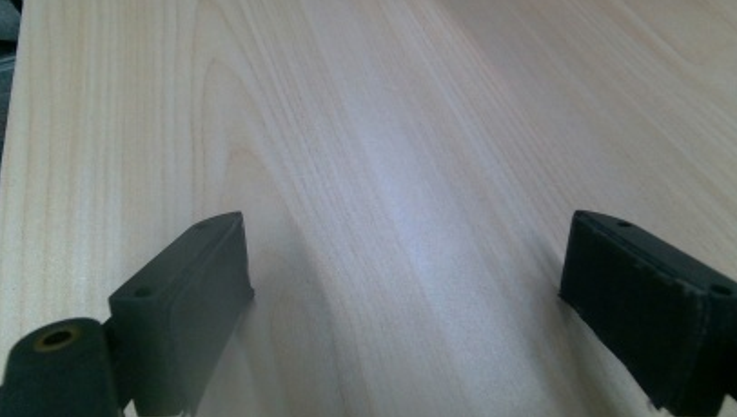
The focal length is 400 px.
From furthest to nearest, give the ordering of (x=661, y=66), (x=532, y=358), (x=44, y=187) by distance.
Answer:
(x=661, y=66), (x=44, y=187), (x=532, y=358)

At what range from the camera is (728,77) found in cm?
13.6

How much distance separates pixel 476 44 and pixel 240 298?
12.0cm

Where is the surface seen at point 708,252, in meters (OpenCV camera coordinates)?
(0.090, 0.012, 0.104)

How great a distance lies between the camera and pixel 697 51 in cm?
14.2

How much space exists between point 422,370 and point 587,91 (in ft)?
0.35

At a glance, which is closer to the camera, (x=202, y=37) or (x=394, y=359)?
(x=394, y=359)

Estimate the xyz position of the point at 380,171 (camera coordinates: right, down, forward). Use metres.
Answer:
(0.004, -0.011, 0.119)

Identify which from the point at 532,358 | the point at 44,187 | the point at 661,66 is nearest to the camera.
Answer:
the point at 532,358

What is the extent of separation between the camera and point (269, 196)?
0.378ft

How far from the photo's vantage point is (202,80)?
139mm

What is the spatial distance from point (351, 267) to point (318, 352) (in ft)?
0.07

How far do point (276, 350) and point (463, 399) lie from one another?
0.147 feet

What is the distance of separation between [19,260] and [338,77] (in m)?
0.11

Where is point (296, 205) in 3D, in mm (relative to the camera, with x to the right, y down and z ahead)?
(-21, -1, 114)

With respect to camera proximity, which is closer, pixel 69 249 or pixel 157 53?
pixel 69 249

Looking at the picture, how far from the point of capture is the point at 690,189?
114 millimetres

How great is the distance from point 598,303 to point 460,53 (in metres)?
0.10

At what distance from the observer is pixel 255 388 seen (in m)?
0.09

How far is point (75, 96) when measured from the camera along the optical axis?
13.6cm

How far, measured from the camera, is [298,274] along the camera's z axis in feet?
0.34

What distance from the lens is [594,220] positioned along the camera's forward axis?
7.9 centimetres
